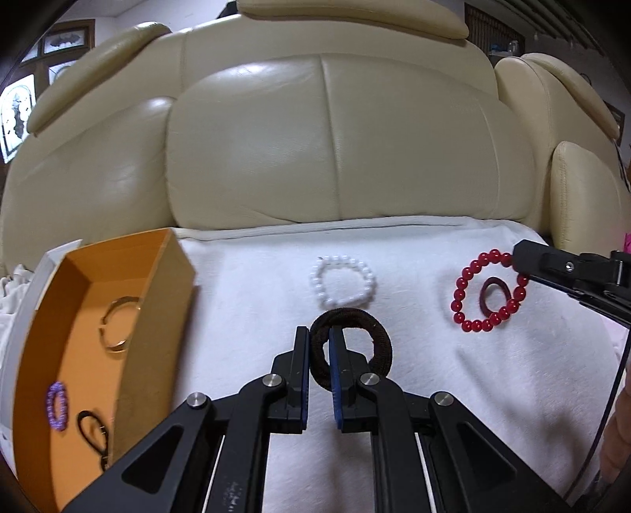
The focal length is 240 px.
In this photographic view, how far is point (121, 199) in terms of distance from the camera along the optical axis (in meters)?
0.271

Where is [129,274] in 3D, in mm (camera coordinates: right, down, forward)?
(-212, 5, 217)

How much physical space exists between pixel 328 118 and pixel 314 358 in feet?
0.873

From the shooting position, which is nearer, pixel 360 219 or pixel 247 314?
pixel 247 314

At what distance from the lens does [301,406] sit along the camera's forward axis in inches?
2.80

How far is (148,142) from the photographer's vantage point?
0.896 feet

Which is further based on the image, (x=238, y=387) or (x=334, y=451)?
(x=238, y=387)

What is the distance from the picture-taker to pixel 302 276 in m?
0.235

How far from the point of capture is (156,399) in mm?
126

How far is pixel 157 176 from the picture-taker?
29.0 centimetres

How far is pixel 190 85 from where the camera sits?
1.011 ft

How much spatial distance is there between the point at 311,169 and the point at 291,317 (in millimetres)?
171

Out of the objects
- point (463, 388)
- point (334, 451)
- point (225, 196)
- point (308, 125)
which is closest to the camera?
point (334, 451)

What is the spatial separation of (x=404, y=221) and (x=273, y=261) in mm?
172

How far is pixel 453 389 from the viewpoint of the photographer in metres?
0.149

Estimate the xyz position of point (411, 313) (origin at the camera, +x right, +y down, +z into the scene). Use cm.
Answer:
(8.5, 3.8, 20.0)

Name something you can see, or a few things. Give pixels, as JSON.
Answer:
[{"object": "black hair tie", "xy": [351, 343]}, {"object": "purple beaded band", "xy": [57, 405]}, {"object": "maroon hair tie", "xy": [495, 302]}, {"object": "gold bangle", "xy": [118, 324]}, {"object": "clasp", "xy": [93, 432]}, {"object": "orange box", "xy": [51, 343]}]

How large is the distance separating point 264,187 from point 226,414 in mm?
257
